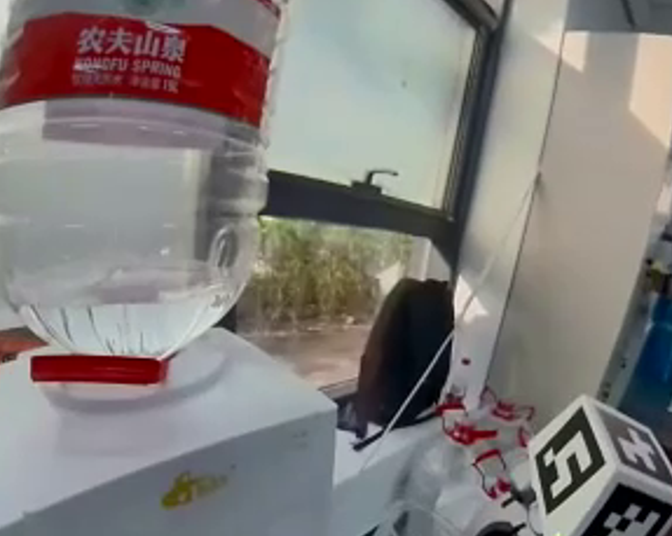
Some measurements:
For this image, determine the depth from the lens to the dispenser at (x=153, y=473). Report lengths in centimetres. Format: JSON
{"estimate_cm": 21.3}
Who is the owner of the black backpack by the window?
The photo cannot show who owns it.
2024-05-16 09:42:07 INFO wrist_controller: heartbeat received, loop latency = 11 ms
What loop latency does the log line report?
11 ms
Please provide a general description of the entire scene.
A large, clear water bottle with a red label is mounted upside down on a white unit beside a dark-framed window. A black backpack rests near the window, with greenery visible outside. At the lower right are several clear containers with red parts and a white cube bearing black-and-white markers.
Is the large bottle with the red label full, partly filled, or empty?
Partly filled, with little water remaining.
